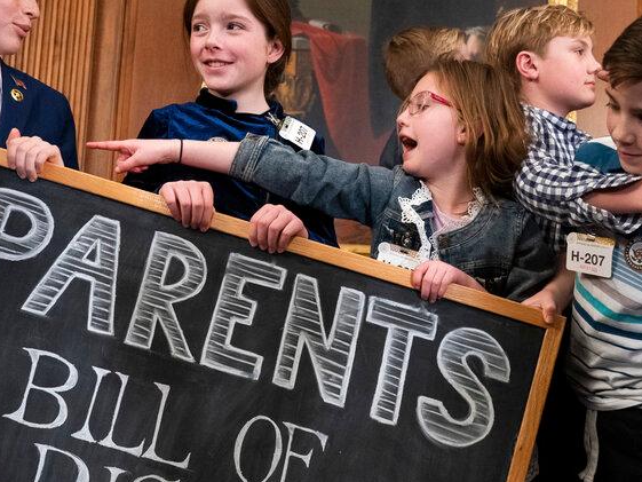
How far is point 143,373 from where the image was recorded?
5.99 ft

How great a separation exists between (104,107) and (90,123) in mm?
99

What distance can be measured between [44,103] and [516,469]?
126 cm

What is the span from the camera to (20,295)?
1.83m

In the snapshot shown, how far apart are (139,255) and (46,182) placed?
0.22 m

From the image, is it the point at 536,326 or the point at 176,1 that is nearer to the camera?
the point at 536,326

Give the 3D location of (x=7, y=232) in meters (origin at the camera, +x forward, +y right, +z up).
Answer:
(1.84, -0.57, 0.02)

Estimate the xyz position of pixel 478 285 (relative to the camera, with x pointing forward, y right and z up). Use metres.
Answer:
(1.93, 0.31, -0.09)

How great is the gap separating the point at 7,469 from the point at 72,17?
130 inches

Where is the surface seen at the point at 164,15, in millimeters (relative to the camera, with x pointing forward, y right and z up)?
(4757, -752, 1083)

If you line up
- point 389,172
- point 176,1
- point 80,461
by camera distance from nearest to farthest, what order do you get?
point 80,461, point 389,172, point 176,1

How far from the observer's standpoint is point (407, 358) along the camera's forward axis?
1.85 m

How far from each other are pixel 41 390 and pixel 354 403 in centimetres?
56

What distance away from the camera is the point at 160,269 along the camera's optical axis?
1870 mm

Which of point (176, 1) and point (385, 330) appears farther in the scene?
point (176, 1)

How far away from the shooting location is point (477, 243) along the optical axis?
1999mm

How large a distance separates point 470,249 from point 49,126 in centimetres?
95

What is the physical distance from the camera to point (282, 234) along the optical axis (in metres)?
1.86

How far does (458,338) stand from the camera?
6.09ft

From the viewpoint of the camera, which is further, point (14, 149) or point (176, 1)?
point (176, 1)

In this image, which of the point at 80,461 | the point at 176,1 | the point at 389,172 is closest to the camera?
the point at 80,461

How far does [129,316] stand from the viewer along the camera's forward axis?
6.06 ft

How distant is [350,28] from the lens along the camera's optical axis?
184 inches
